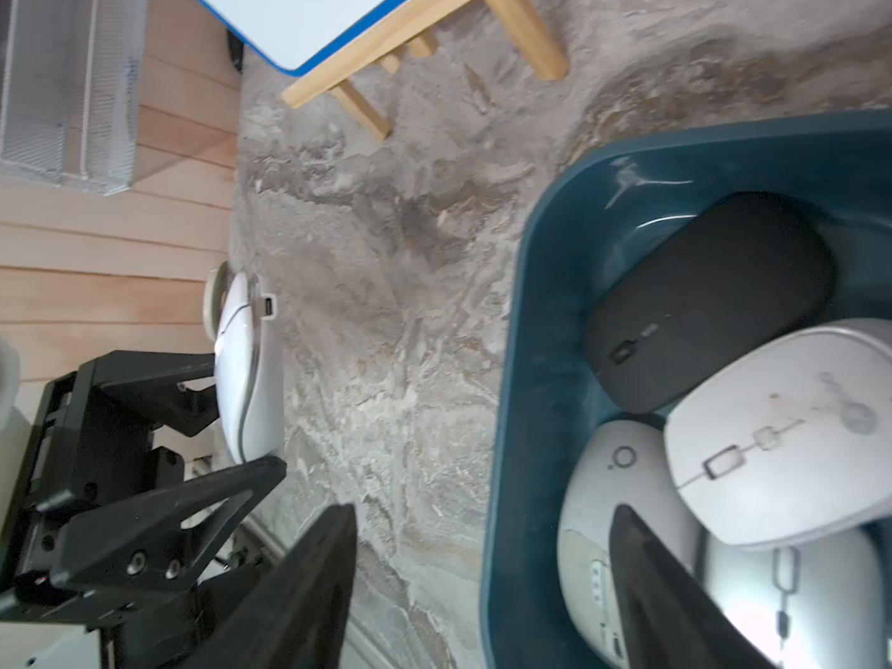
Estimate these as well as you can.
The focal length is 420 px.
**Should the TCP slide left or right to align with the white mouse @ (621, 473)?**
Right, I think.

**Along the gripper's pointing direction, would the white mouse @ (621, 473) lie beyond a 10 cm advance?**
No.

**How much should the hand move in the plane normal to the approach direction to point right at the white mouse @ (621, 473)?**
Go 6.5 cm to the right and 7.4 cm down.

